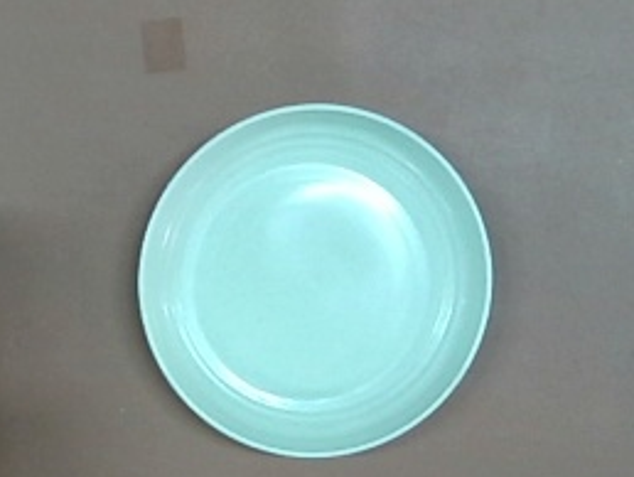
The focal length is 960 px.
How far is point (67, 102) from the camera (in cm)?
55.2
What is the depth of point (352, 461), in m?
0.572
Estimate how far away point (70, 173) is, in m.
0.556
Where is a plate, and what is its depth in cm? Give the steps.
Position in the image: (315, 269)
Edges: (138, 280), (490, 280)
Apparent size = 490 - 138 = 352 px
True size ≈ 19.9 cm
Depth = focal length * true size / apparent size = 960 * 19.9 / 352 = 54.3 cm
